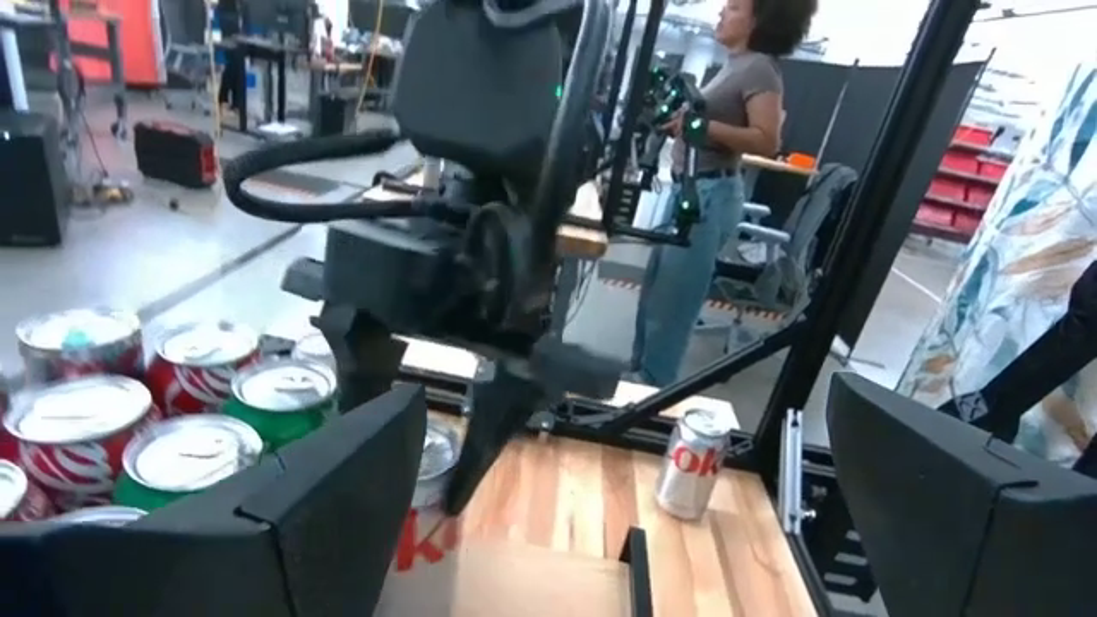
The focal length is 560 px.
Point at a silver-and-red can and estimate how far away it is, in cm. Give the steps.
Pixel: (203, 352)
Endpoints: (148, 369), (240, 369)
Size in the image = 240 - 148 = 92 px
True size ≈ 5.3 cm
Distance from the camera = focal length * true size / size in the image = 560 * 5.3 / 92 = 32.3 cm
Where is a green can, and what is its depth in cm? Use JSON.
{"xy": [283, 401], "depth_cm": 30.5}
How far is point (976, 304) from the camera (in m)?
2.268
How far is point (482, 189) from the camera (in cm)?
25.9
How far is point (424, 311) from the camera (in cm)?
23.2
